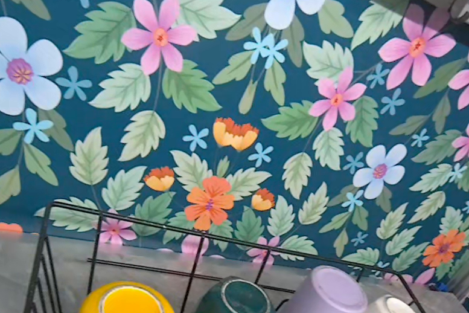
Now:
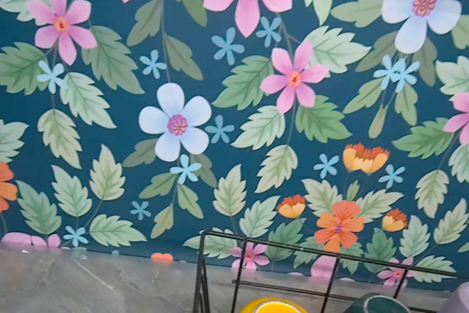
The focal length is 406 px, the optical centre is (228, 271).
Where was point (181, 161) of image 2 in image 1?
[27, 115]
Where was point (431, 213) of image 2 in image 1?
[296, 194]
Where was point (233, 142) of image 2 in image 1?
[92, 101]
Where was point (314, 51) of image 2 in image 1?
[181, 8]
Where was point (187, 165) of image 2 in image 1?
[35, 122]
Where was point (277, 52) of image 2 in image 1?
[139, 2]
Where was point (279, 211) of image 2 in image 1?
[146, 183]
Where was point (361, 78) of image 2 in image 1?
[231, 48]
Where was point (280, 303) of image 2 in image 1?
[134, 287]
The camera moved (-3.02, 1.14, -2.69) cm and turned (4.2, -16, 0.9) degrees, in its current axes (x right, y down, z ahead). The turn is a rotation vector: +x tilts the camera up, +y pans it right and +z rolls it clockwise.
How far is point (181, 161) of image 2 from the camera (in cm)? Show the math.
Same point in image 1: (27, 115)
Lens distortion: small, but non-square pixels can throw off triangulation
Depth ≈ 53.0 cm
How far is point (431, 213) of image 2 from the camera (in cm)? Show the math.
Same point in image 1: (296, 194)
Lens distortion: small, but non-square pixels can throw off triangulation
Depth ≈ 59.7 cm
